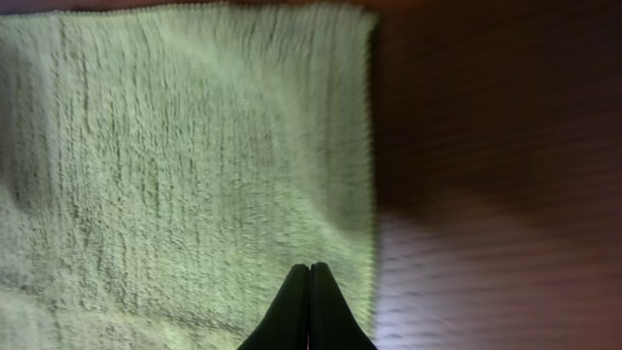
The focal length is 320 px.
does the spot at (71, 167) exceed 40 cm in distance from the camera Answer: no
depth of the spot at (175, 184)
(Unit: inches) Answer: 5.7 in
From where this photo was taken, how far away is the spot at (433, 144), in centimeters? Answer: 11.0 cm
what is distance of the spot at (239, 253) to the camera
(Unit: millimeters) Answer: 139 mm
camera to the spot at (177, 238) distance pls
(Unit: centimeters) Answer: 14.9 cm
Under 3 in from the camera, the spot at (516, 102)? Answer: no
